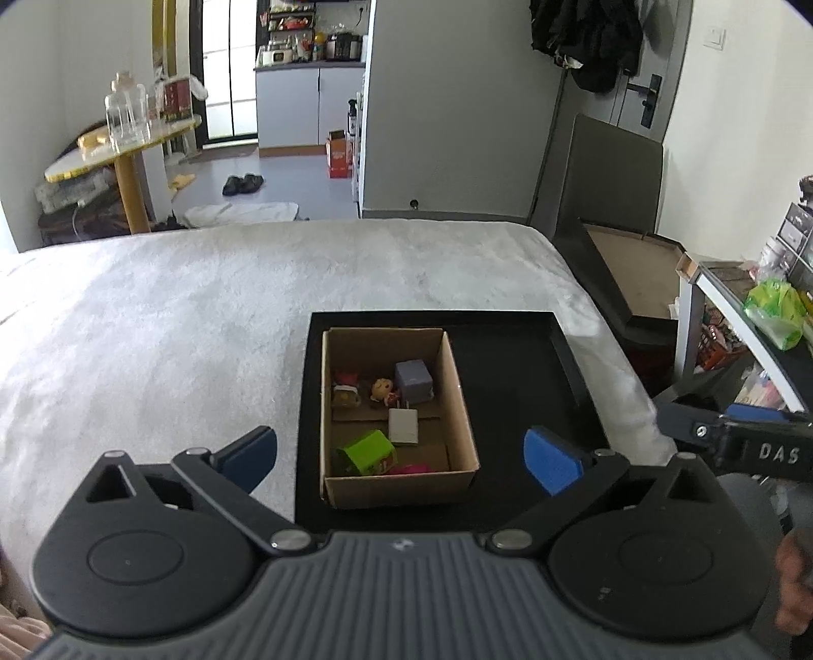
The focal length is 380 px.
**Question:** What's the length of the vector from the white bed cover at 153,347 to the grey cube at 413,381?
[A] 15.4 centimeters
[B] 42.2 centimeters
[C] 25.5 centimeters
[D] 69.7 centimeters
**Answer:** B

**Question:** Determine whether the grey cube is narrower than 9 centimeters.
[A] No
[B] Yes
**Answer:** B

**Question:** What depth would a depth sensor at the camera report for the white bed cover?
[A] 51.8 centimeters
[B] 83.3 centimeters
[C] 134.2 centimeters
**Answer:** A

